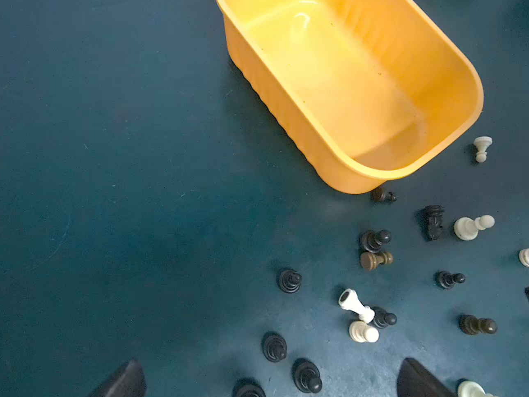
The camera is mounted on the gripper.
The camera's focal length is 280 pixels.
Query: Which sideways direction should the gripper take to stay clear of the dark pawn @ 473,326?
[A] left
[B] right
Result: [A]
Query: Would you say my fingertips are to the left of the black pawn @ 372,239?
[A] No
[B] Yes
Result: [B]
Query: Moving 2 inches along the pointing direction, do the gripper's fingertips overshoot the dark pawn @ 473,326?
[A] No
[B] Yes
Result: [A]
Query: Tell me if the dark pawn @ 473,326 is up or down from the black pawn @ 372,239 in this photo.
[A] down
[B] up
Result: [A]
